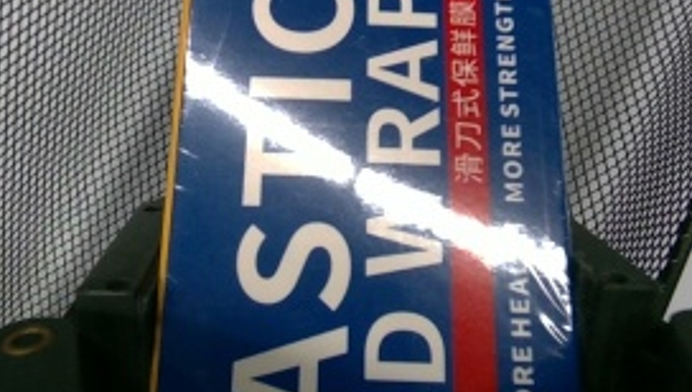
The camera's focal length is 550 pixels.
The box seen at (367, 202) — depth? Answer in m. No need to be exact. 0.07
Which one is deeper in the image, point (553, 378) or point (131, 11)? point (131, 11)
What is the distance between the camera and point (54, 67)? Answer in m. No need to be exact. 0.21
